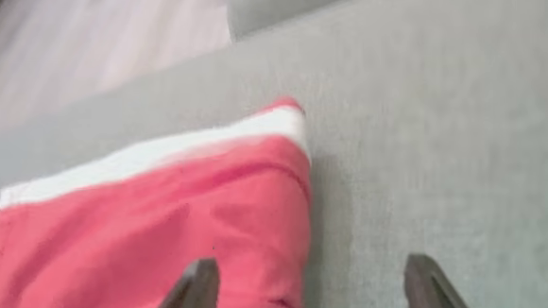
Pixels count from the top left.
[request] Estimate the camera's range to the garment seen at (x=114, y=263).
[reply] 0.175 m
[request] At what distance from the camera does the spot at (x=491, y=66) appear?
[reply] 0.205 m
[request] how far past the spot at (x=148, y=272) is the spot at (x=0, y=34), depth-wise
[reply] 1.914 m
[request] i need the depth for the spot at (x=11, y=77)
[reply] 1.717 m
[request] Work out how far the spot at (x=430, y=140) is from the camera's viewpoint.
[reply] 0.193 m
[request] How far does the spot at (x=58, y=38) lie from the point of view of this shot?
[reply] 1.716 m
